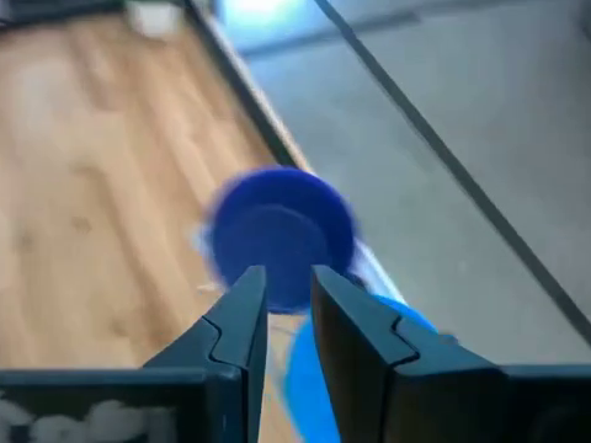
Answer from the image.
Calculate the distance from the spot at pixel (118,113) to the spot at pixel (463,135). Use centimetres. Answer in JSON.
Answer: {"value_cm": 170.0}
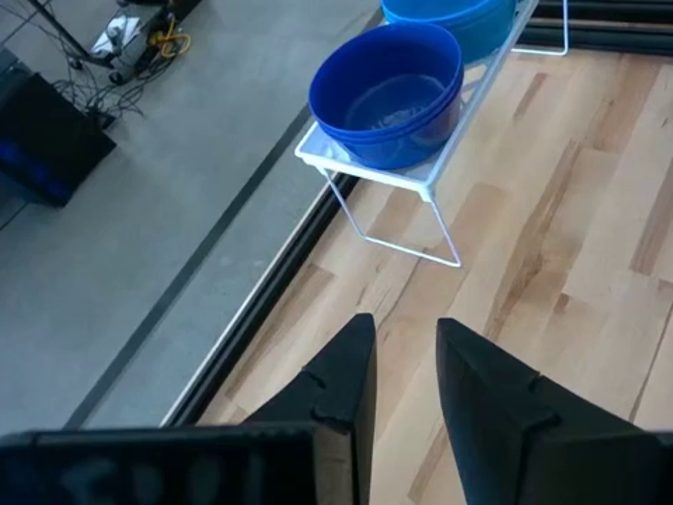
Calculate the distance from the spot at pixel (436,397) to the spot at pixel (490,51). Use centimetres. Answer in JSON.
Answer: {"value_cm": 30.9}
